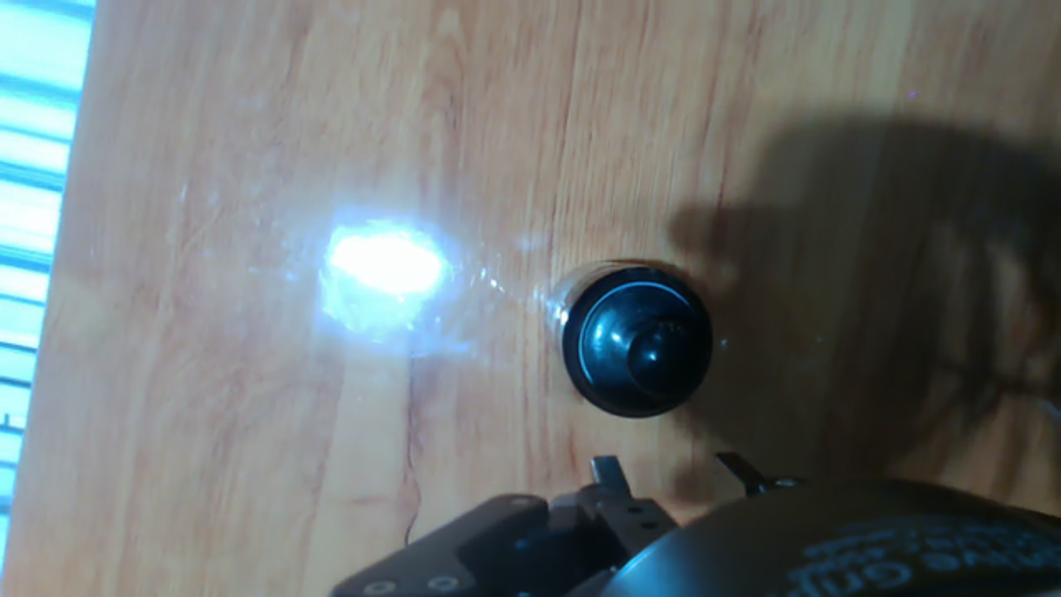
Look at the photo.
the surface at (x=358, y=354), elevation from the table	0 mm.
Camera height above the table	424 mm.
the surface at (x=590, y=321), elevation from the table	119 mm.
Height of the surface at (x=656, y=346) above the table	152 mm.
